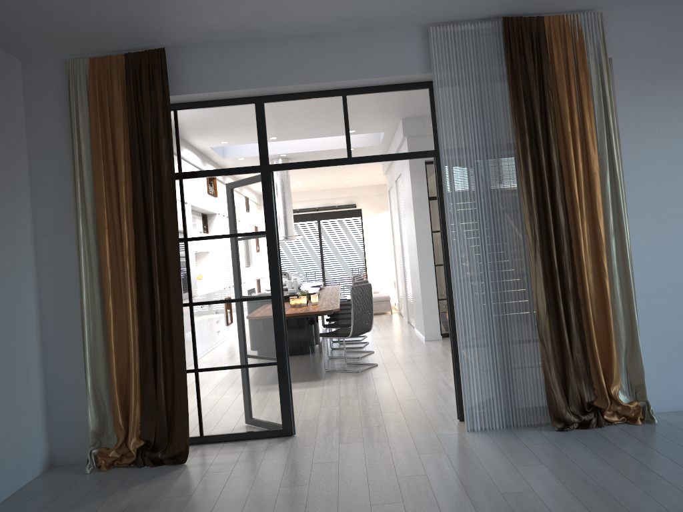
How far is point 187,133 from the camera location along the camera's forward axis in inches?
186

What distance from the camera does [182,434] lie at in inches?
165

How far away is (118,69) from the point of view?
4448 mm

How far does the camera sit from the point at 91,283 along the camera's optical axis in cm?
440

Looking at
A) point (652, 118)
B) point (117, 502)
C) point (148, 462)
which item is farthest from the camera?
point (652, 118)

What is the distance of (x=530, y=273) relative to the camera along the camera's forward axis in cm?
425

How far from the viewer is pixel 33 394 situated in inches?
168

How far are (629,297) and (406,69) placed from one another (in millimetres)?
2361

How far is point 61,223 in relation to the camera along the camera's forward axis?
4473 mm

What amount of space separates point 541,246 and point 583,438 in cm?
135

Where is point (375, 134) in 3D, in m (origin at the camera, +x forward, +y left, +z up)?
(4.71, -0.27, 0.85)

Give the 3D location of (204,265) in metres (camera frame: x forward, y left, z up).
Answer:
(4.68, 1.09, -0.19)

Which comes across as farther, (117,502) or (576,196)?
(576,196)

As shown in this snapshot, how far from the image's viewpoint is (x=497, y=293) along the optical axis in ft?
14.5

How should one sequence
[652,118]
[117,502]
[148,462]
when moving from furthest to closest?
1. [652,118]
2. [148,462]
3. [117,502]

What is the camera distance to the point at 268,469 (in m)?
3.94

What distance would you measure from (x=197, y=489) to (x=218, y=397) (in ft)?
3.29

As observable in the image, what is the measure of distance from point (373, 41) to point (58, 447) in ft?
12.7

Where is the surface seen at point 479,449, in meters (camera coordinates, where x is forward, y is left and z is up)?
(3.98, -0.93, -1.40)

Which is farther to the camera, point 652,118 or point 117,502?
point 652,118

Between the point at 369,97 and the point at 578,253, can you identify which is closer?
the point at 578,253

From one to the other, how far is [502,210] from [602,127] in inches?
37.9

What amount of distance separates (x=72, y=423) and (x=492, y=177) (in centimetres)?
365
